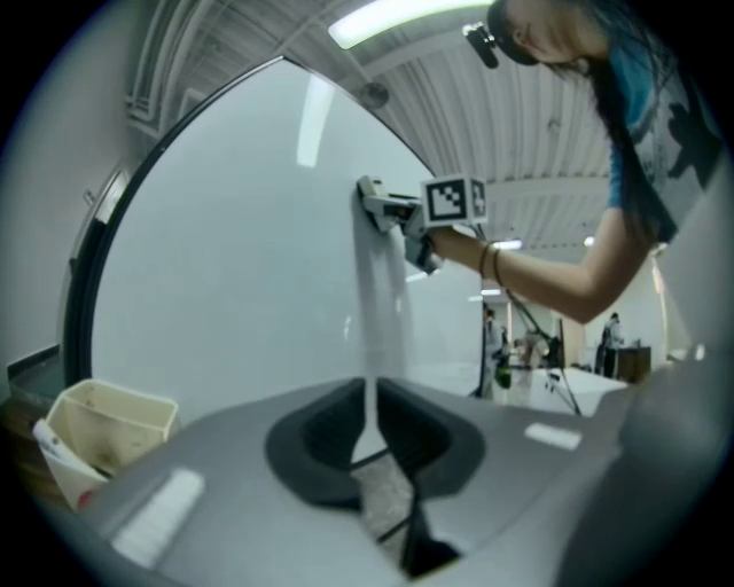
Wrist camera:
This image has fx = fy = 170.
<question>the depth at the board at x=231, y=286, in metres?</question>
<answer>0.171</answer>
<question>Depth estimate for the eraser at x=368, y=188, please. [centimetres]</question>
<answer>29.6</answer>
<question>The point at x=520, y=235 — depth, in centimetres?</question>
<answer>248.3</answer>
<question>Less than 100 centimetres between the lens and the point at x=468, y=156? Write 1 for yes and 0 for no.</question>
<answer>0</answer>
